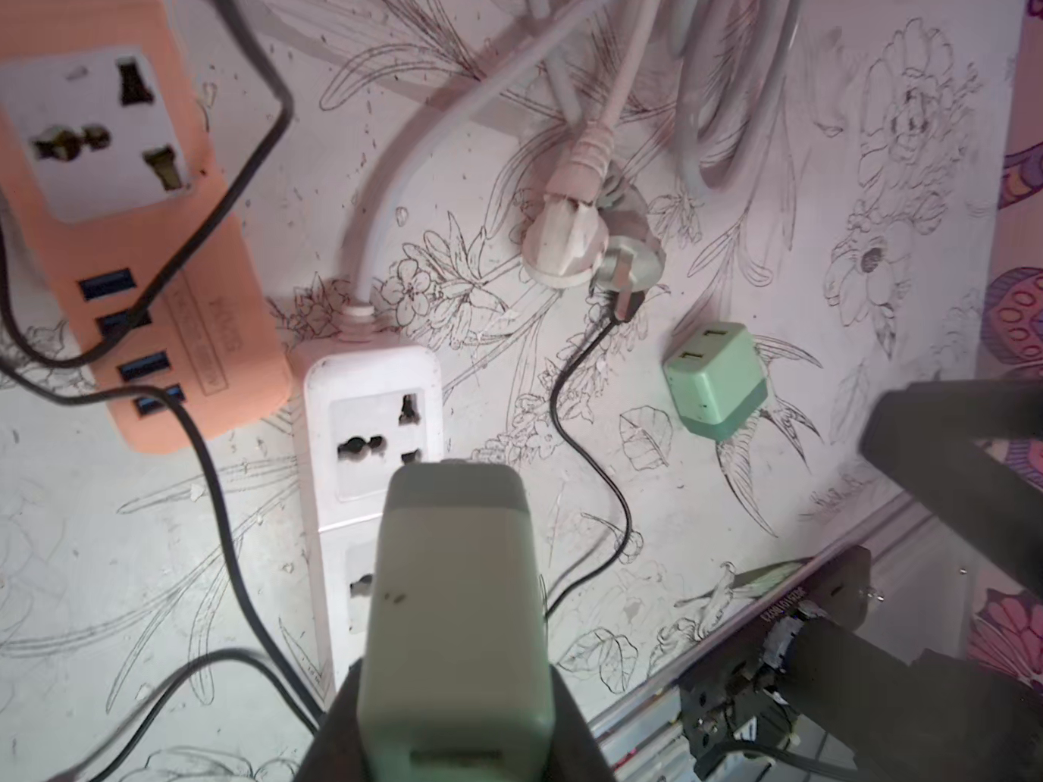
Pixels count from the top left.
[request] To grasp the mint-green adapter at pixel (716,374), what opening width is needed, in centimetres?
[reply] 4.8 centimetres.
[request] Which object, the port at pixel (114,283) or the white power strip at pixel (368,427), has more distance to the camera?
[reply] The white power strip.
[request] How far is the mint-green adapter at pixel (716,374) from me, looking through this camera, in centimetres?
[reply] 25.7 centimetres.
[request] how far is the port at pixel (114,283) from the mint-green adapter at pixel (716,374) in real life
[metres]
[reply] 0.253 metres.
